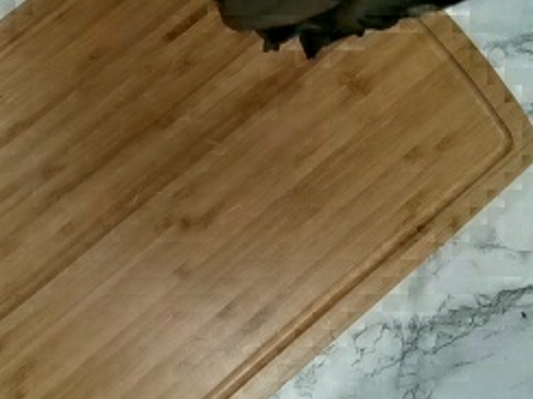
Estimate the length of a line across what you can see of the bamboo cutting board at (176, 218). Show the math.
Actual span ≈ 29.5 cm
Endpoints: (17, 9), (294, 373)
Apparent span = √((294 - 17)² + (373 - 9)²) = 457 px
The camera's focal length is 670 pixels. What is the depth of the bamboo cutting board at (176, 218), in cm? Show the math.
Depth = focal length · actual span / apparent span = 670 · 29.5 / 457 = 43.2 cm
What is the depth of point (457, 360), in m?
0.41
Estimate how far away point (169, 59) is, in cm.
44.1
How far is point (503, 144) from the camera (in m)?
0.42
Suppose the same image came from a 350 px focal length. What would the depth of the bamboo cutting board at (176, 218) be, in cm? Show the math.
Depth = focal length · actual span / apparent span = 350 · 29.5 / 457 = 22.6 cm
